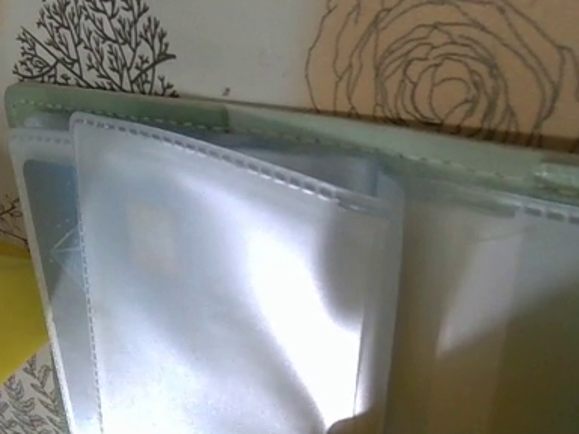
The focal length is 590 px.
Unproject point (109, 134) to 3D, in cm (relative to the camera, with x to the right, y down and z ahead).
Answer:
(-2.9, -1.3, 9.4)

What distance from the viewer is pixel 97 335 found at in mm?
115

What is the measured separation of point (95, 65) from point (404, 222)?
0.205 ft

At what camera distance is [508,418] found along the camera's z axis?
3.06 inches

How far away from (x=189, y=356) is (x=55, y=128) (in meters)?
0.047

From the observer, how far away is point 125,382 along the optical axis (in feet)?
0.378

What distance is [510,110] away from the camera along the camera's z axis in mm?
68

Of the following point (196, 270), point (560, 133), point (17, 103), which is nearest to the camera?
point (560, 133)

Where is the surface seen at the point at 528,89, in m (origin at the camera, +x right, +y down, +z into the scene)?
(0.025, -0.014, 0.066)

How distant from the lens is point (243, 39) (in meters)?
0.084

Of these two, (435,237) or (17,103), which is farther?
(17,103)

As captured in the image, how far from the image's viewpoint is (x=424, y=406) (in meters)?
0.084

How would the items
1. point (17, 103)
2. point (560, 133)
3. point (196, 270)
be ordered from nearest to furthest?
point (560, 133)
point (196, 270)
point (17, 103)

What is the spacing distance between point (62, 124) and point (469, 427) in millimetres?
83

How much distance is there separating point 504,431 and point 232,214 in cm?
4.7

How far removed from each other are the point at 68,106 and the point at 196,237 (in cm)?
4.2

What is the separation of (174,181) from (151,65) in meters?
0.021

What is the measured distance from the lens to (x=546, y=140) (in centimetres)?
6.7

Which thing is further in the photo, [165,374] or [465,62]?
[165,374]

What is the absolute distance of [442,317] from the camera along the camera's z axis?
0.078 meters

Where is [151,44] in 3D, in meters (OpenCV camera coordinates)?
(-0.022, -0.028, 0.094)

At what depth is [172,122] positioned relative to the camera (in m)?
0.096

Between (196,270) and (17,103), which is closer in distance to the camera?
(196,270)
